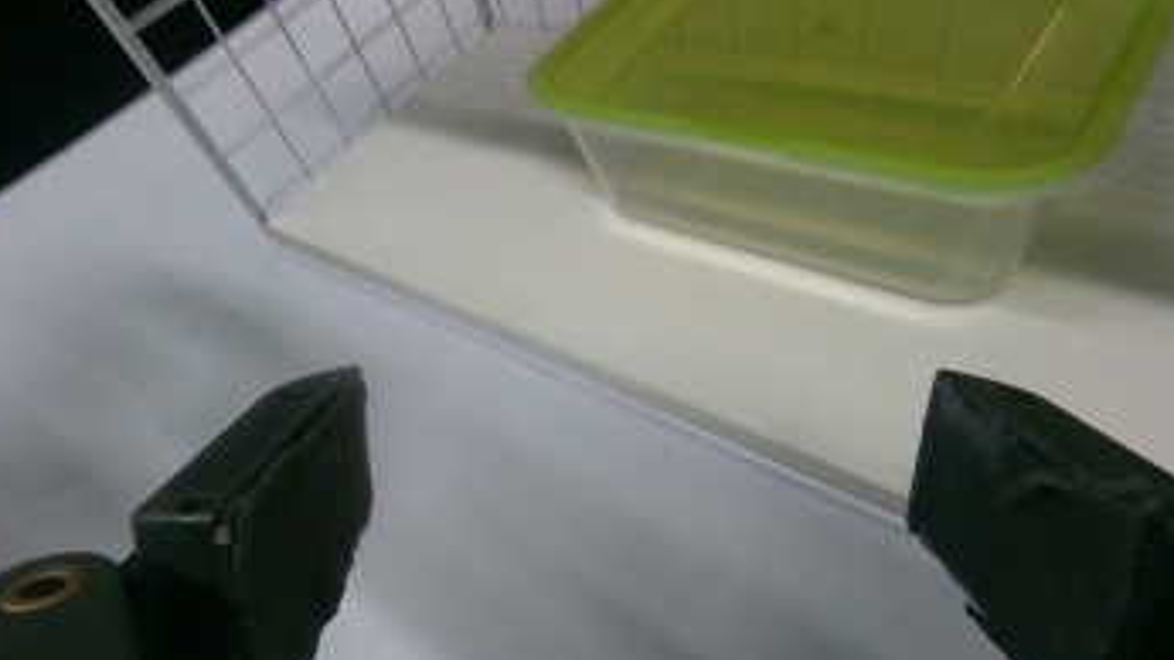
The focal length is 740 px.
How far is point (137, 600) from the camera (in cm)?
6.4
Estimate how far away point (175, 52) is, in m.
0.522
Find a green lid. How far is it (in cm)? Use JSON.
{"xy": [940, 79], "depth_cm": 23.4}
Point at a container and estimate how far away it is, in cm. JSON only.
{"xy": [985, 83], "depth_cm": 22.7}
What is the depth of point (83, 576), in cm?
6.3
